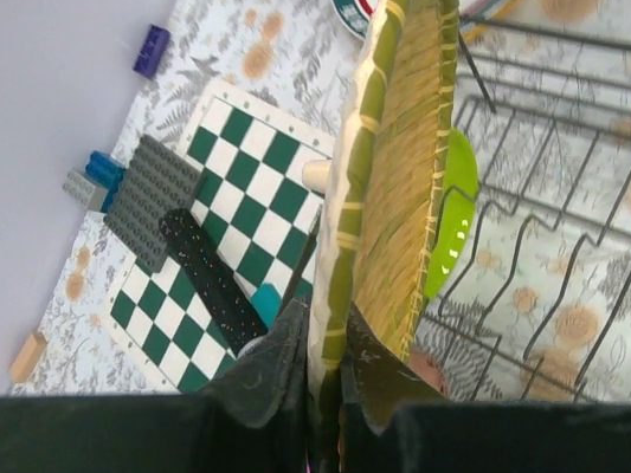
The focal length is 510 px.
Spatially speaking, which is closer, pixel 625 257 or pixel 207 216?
pixel 625 257

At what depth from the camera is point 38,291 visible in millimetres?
709

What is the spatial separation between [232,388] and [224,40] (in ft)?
1.904

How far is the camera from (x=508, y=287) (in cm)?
38.0

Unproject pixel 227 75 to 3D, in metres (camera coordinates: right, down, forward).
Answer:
(-0.099, -0.183, 0.584)

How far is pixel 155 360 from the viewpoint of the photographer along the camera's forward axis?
0.578 metres

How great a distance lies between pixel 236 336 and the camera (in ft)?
1.540

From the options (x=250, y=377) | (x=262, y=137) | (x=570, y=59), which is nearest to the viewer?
(x=250, y=377)

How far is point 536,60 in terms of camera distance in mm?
394

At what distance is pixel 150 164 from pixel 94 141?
11.2 cm

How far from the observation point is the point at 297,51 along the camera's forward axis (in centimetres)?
53.2

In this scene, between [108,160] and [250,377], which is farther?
[108,160]

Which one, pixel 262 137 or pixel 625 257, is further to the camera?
pixel 262 137

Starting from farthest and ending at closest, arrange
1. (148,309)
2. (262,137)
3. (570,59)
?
(148,309)
(262,137)
(570,59)

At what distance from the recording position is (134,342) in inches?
23.75

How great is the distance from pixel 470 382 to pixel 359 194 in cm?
33.5

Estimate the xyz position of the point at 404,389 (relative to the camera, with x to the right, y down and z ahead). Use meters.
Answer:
(0.014, 0.024, 0.080)

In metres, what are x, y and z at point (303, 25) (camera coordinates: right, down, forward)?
(-0.012, -0.220, 0.533)

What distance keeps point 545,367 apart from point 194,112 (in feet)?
1.516

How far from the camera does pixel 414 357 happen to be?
0.356m

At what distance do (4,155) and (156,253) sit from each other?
0.695 ft

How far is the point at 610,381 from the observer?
1.096 ft

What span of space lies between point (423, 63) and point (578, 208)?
245mm
